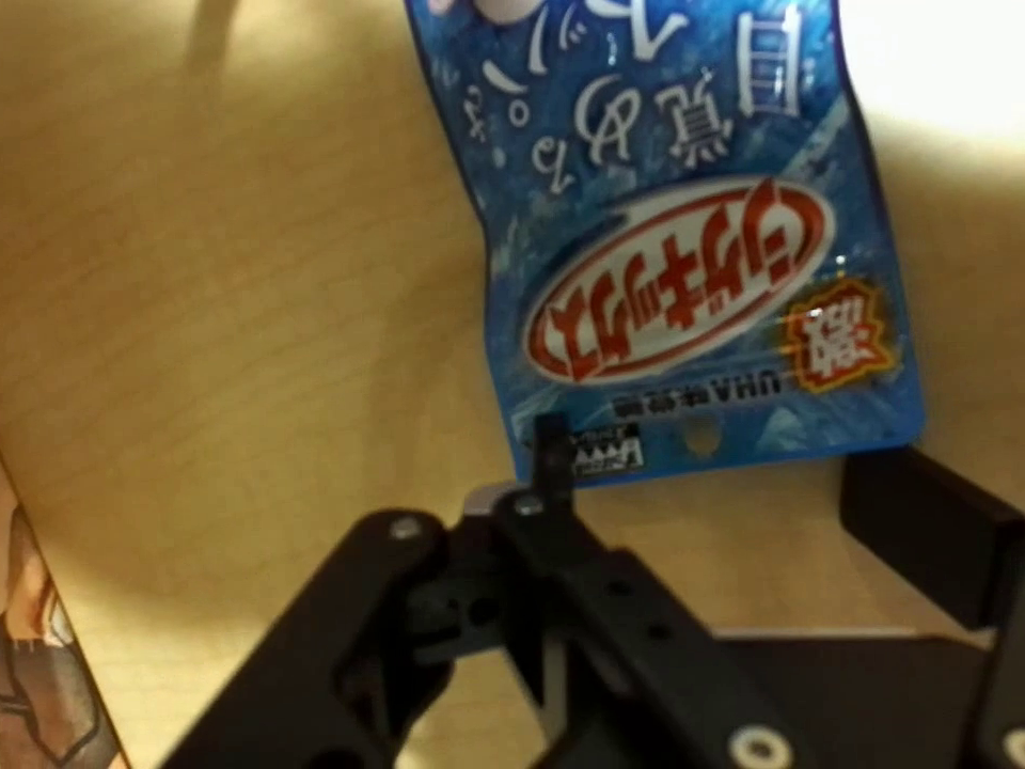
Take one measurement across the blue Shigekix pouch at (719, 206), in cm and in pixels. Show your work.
True size ≈ 7.8 cm
Edge pixels: (488, 260), (874, 171)
Size in the image = √((874 - 488)² + (260 - 171)²) = 396 px
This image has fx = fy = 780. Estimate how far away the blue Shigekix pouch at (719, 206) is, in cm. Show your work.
Depth = focal length · true size / size in the image = 780 · 7.8 / 396 = 15.4 cm
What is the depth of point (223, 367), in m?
0.20
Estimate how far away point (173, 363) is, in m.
0.20
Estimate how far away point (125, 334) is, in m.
0.20
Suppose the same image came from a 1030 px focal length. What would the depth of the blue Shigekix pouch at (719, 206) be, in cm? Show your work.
Depth = focal length · true size / size in the image = 1030 · 7.8 / 396 = 20.3 cm
